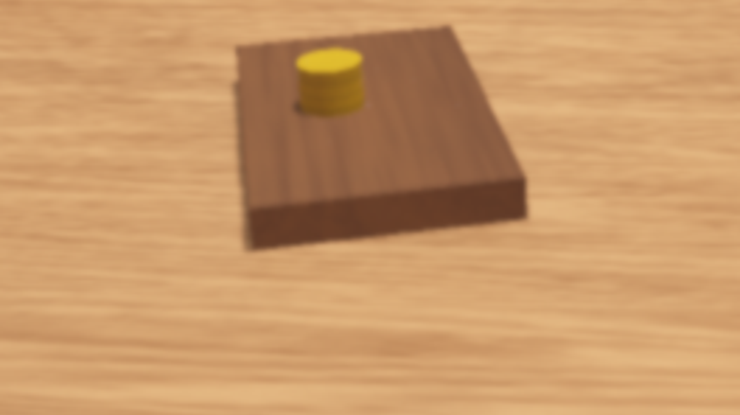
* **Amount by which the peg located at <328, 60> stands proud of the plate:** 1 cm
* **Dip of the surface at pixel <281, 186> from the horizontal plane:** 0 degrees
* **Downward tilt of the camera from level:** 25 degrees
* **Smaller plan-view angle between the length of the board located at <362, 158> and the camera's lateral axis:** 84 degrees
